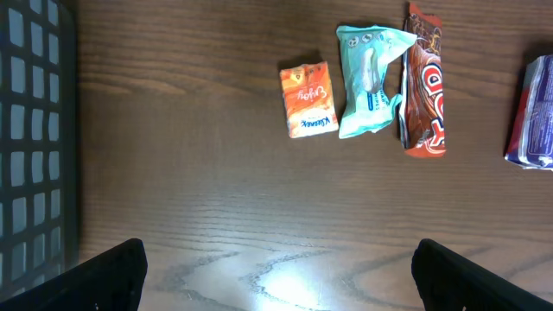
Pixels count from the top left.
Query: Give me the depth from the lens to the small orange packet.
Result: 0.290 metres.
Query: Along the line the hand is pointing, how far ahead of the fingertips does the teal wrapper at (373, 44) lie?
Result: 0.235 metres.
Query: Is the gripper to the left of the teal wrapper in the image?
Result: Yes.
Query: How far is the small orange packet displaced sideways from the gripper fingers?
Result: Right 0.034 metres.
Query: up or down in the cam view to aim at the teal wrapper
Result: Up.
